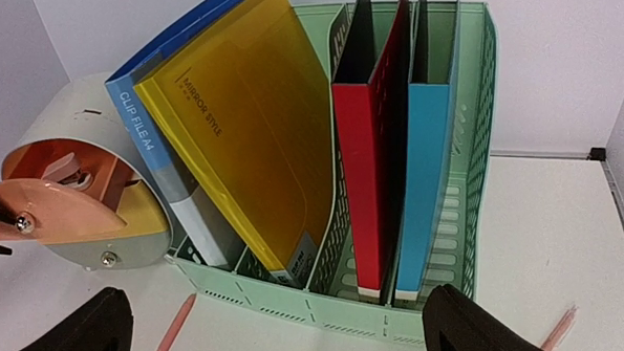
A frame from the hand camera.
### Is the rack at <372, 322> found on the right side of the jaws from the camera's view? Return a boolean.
true

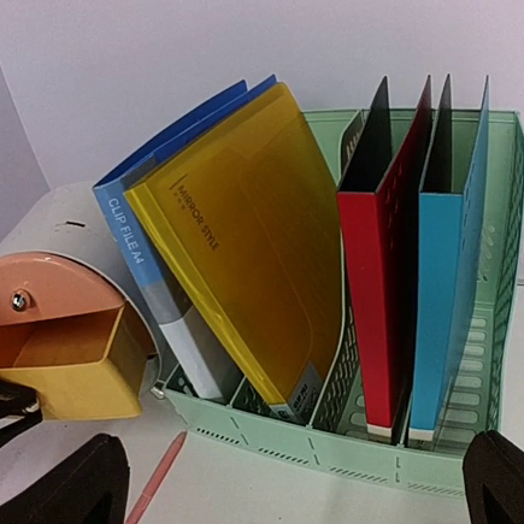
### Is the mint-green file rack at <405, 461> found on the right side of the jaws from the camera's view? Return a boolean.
true

